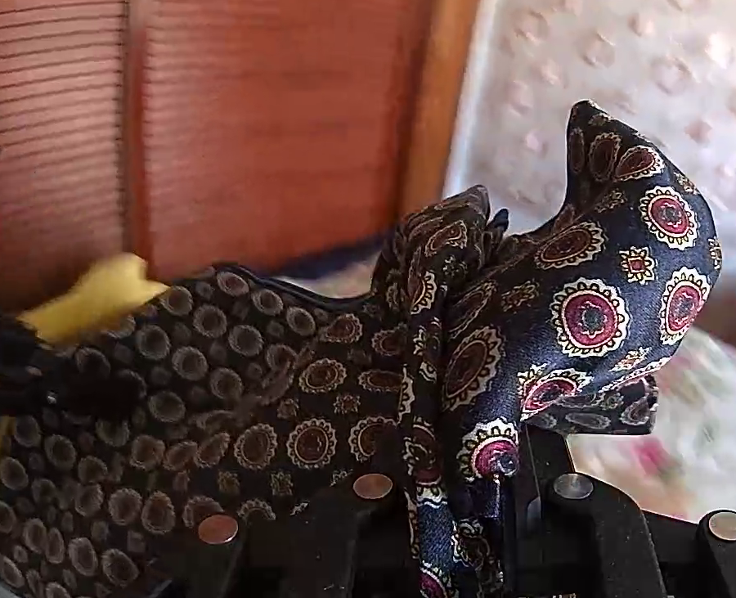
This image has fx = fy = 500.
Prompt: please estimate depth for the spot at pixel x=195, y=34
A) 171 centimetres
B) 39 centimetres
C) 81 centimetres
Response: C

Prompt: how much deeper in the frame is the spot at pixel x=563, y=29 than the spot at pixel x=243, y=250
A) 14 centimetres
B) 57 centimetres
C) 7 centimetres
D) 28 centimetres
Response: B

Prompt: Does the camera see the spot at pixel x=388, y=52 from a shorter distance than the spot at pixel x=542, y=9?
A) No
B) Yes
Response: B

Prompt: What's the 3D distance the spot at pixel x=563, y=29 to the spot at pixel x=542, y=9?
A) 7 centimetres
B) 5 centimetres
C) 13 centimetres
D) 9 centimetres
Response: C

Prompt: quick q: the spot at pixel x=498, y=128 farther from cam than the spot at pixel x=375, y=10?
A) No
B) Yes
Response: B

